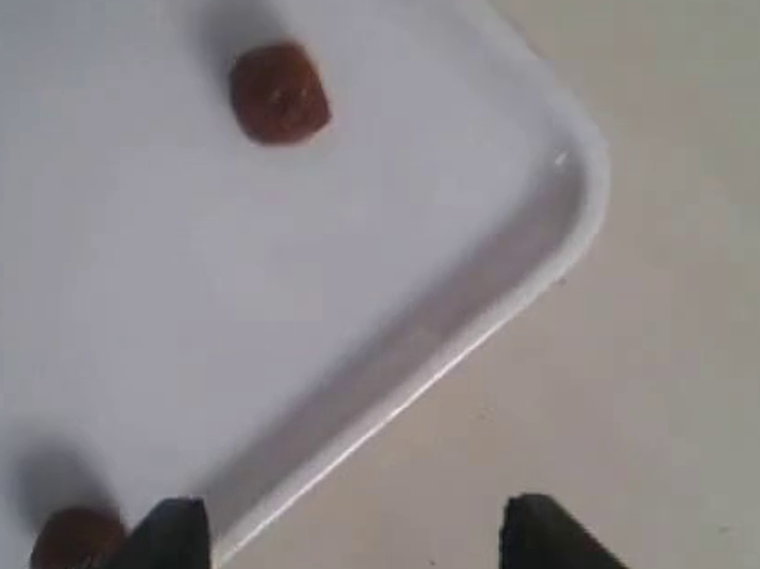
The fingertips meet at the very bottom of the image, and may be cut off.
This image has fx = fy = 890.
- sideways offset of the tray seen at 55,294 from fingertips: 8.0cm left.
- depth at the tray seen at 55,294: 24.3cm.
